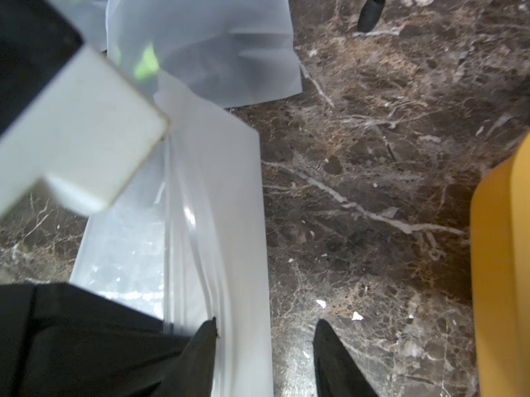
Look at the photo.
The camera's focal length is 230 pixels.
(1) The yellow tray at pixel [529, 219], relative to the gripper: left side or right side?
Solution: right
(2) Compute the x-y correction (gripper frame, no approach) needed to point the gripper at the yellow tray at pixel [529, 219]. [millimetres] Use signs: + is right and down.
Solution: 127, -32
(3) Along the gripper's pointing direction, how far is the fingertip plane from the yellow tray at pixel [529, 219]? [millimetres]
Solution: 31
